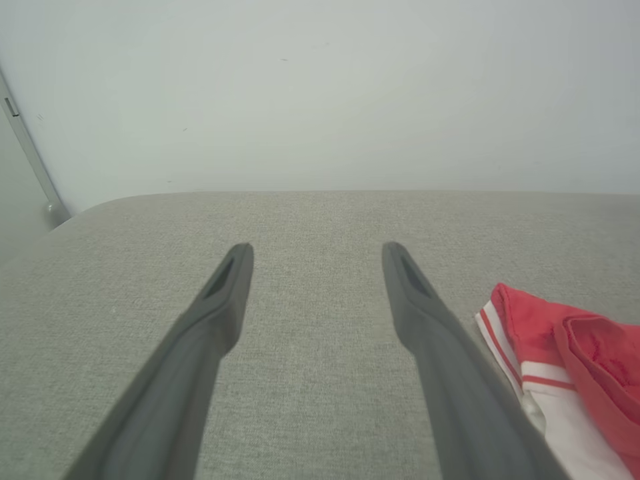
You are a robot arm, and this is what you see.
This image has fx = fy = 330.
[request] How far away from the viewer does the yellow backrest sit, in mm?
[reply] no yellow backrest in this image
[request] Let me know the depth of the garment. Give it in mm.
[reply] 159
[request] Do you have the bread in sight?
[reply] no
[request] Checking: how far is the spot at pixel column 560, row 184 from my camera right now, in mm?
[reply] 646
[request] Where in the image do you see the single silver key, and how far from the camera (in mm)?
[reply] no single silver key in this image
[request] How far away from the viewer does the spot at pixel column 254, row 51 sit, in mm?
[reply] 564
